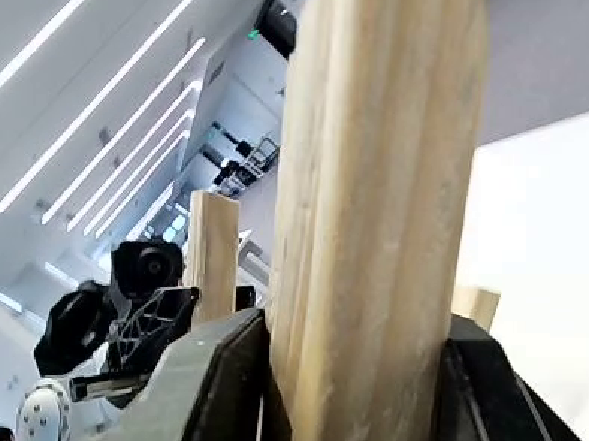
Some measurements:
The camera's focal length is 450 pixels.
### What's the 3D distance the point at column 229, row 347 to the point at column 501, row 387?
It's about 0.043 meters.

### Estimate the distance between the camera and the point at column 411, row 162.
About 0.072 meters from the camera.

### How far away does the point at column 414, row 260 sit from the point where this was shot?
The depth is 0.070 meters.

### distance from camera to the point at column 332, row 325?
The depth is 0.067 meters.

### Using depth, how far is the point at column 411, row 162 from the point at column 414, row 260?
~0.015 meters

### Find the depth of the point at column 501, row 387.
Approximately 0.062 meters.

